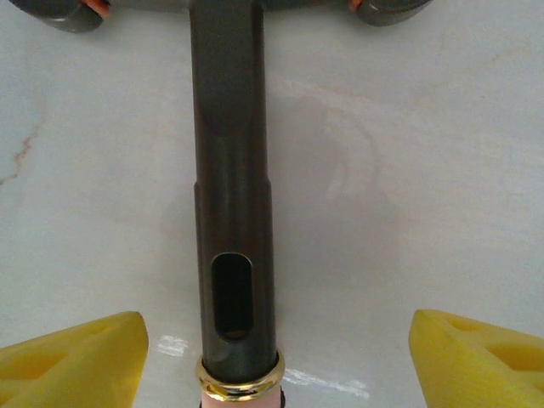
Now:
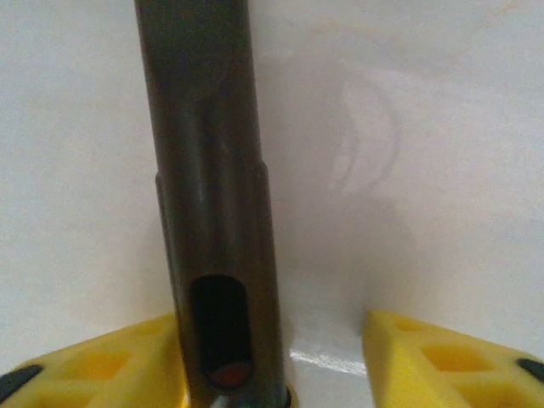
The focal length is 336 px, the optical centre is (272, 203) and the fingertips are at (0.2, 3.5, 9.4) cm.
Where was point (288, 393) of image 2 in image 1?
[277, 355]
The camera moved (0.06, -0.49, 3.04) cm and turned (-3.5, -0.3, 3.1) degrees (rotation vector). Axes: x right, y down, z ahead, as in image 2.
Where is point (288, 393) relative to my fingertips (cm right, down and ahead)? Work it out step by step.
In image 1: (277, 355)
Lens distortion: small
Without the rotation = (277, 355) rotated by (3.5, 0.3, -3.1) degrees = (286, 330)
Shift in y = 330 − 393 = -63 px
Pixels from centre = 330 − 203 = 127 px
Depth = (focal length × move down − pixels from centre × move ahead) / shift = (336 × (-0.49) − 127 × 3.04) / (-63) = (-164.64 − 386.08) / (-63) = -550.72 / (-63) = 8.7 cm
Right of the camera = (x − centre x) × depth / focal length = (288 − 272) × 8.7 / 336 = 0.4 cm
Down from the camera = (y − centre y) × depth / focal length = (393 − 203) × 8.7 / 336 = 4.9 cm
Offset = (right, down, depth) − fingertips = (0.4, 4.9, 8.7) − (0.2, 3.5, 9.4) = (0.2, 1.4, -0.7) cm
Would the fingertips close on that exact spot? maybe
